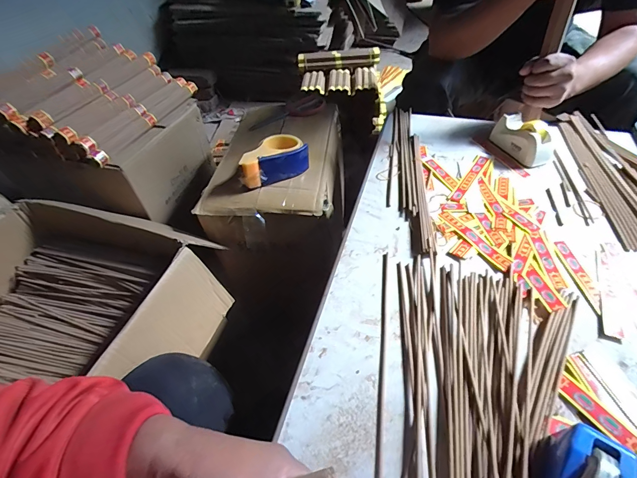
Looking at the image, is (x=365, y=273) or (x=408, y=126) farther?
(x=408, y=126)

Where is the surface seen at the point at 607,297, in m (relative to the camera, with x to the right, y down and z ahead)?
(0.383, 0.078, 0.458)

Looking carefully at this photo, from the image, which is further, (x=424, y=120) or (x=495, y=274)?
(x=424, y=120)

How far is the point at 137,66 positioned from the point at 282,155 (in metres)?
0.482

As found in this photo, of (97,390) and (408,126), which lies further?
(408,126)

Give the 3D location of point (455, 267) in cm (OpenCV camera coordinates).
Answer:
(20.0, 4.2, 50.2)

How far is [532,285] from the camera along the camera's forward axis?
47.1 centimetres

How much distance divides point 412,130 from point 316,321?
0.486m

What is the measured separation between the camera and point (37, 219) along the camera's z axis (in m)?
0.725

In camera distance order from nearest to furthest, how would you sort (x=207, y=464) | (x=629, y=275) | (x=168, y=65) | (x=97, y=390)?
(x=207, y=464) → (x=97, y=390) → (x=629, y=275) → (x=168, y=65)

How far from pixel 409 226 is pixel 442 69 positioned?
1.659 feet

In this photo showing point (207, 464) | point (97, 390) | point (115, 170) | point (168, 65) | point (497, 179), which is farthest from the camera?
point (168, 65)

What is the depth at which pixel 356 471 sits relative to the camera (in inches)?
13.88

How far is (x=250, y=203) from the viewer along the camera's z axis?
685mm

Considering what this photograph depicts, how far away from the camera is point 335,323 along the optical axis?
464 mm

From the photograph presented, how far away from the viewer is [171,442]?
0.243 meters

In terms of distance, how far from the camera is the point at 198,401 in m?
0.416

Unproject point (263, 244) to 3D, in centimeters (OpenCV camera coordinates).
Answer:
(-11.5, 1.2, 72.3)

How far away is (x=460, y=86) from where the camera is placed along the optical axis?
2.895 ft

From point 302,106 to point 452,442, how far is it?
2.610 ft

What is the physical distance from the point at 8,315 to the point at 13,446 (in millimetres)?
581

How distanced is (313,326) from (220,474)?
24.2 centimetres

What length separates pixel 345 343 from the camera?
1.456 feet
